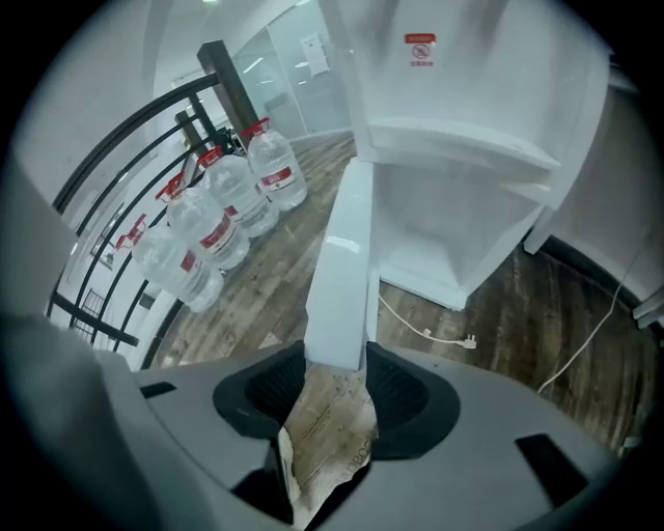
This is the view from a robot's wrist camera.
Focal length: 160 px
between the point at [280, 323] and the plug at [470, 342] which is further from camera The point at [280, 323].
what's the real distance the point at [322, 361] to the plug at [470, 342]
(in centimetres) Approximately 47.7 cm.
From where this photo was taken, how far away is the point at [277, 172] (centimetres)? Approximately 75.9 cm.
